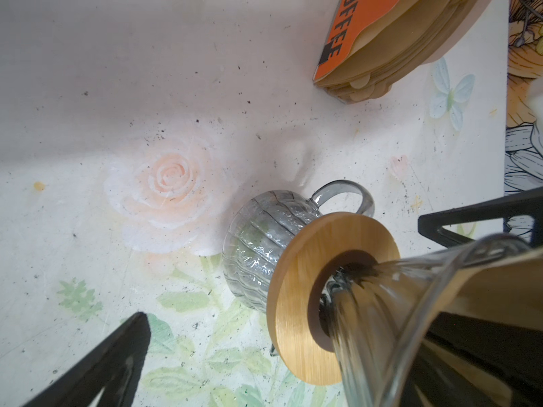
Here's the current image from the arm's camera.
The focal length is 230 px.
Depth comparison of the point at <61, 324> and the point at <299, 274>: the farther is the point at <61, 324>.
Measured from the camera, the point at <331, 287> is 0.14 metres away.
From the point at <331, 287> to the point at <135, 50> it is 0.21 metres.
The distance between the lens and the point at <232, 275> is 0.20 metres.
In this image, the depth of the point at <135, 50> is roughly 0.17 metres.
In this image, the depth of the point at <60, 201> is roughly 0.16 metres.
